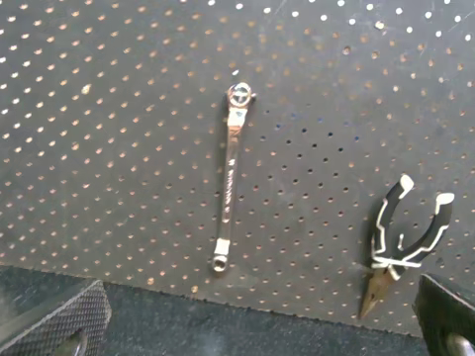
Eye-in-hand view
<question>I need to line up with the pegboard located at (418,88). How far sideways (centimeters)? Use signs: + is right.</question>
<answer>13.6</answer>
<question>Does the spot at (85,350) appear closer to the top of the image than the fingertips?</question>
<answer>no</answer>
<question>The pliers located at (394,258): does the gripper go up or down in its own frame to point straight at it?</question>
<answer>down</answer>
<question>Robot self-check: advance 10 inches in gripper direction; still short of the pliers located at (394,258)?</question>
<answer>no</answer>
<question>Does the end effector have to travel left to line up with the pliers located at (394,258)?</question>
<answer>no</answer>
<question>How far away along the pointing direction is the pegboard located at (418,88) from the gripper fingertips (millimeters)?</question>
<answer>239</answer>
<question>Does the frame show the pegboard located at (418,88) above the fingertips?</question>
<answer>yes</answer>
